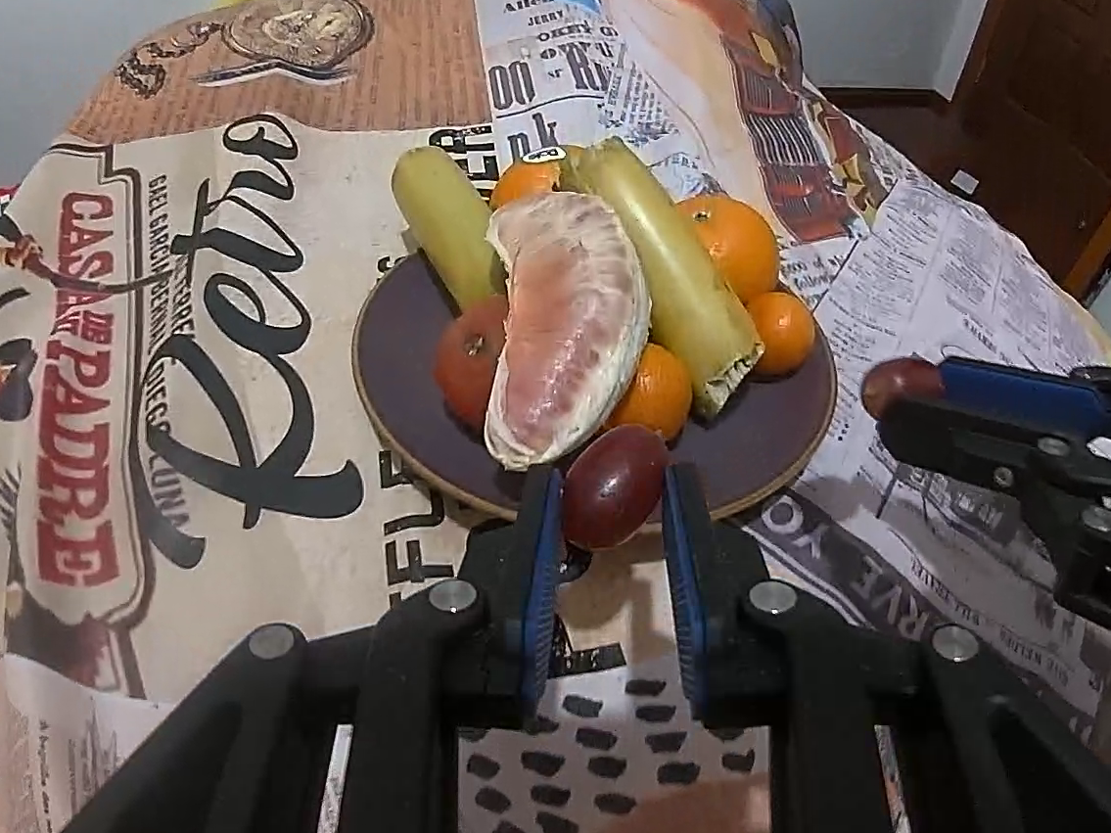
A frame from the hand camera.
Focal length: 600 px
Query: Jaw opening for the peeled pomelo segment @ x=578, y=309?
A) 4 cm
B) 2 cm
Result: A
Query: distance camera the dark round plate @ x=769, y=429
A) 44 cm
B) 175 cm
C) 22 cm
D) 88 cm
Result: C
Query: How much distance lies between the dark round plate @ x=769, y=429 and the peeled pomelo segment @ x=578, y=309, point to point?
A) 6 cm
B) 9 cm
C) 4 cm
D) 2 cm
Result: B
